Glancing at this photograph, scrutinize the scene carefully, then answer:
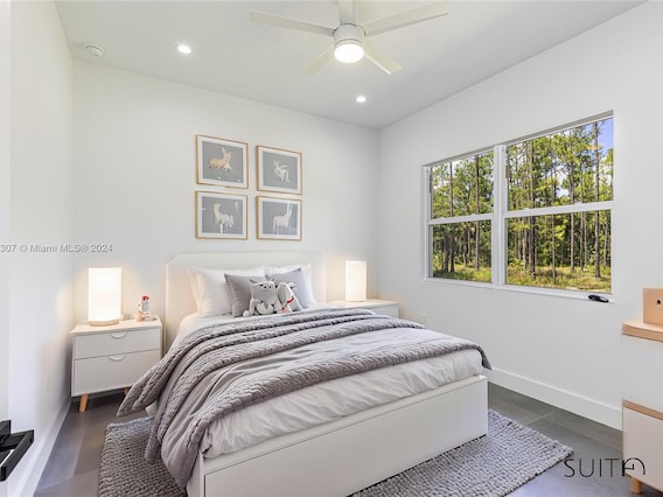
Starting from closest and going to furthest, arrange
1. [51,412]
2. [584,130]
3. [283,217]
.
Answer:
1. [51,412]
2. [584,130]
3. [283,217]

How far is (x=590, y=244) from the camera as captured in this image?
2.62 meters

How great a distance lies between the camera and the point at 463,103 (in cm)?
343

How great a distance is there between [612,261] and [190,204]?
3.50 m

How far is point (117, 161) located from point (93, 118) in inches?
15.1

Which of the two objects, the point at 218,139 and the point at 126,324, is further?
the point at 218,139

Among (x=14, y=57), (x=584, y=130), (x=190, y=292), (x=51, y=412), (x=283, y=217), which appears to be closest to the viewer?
(x=14, y=57)

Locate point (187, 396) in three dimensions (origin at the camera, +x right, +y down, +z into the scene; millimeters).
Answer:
(-694, 711, 1691)

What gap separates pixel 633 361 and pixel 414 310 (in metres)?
2.04

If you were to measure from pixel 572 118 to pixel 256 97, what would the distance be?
2.86 metres

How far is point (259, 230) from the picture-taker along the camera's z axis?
375 cm

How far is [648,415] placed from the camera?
1.64 metres

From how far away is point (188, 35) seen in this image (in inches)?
103

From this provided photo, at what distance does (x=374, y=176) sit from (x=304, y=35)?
2.26m

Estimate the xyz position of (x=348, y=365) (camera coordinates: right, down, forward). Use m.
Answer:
(0.08, 0.59, 1.74)

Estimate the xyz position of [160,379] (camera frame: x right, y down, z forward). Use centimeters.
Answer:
(-98, 75, 201)

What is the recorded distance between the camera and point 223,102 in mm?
3566

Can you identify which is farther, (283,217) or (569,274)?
(283,217)

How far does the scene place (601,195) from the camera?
8.33 feet

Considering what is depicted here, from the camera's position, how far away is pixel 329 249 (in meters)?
4.24

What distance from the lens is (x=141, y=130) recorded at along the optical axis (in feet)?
10.5

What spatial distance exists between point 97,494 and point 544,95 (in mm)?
3913

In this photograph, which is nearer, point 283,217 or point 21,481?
point 21,481
